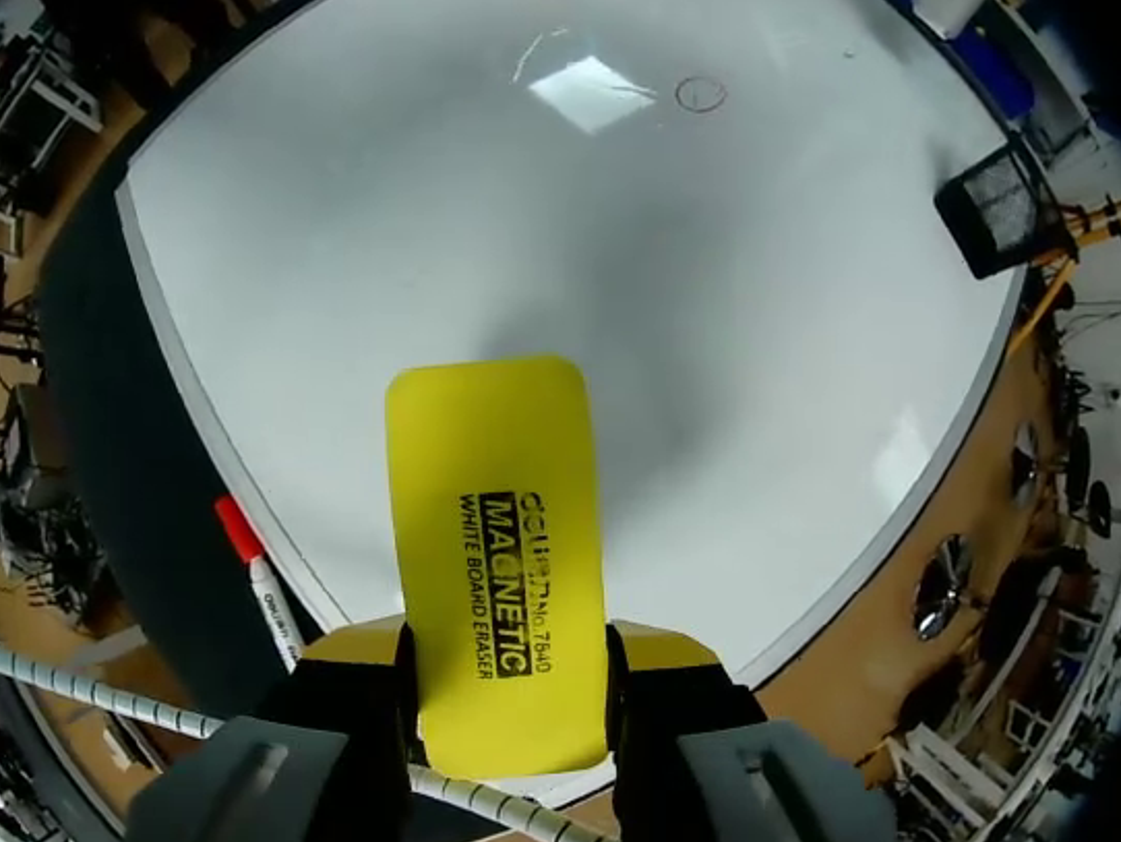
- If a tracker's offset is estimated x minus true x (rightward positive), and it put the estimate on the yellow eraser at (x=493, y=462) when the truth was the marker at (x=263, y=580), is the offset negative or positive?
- Positive.
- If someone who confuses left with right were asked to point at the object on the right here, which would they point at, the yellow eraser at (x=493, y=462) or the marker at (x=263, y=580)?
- The marker.
